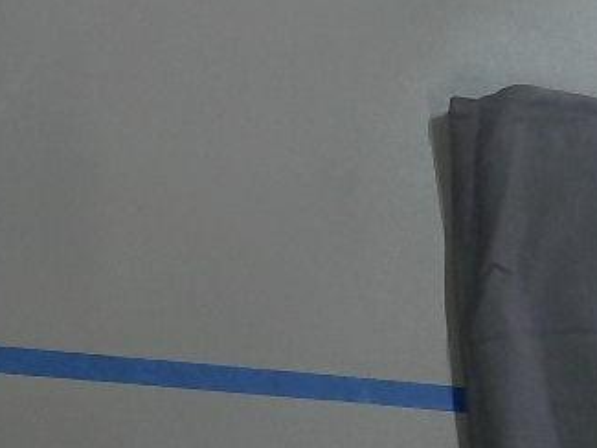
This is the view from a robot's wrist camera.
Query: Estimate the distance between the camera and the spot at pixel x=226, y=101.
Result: 37.3 centimetres
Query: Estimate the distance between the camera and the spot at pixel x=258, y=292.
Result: 35.4 centimetres
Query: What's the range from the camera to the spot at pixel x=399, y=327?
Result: 36.2 centimetres
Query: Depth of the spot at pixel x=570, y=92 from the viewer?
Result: 40.6 centimetres
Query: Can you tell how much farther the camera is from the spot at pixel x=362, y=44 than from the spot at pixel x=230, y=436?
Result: 5.5 centimetres
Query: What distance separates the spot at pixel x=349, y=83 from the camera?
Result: 38.6 centimetres
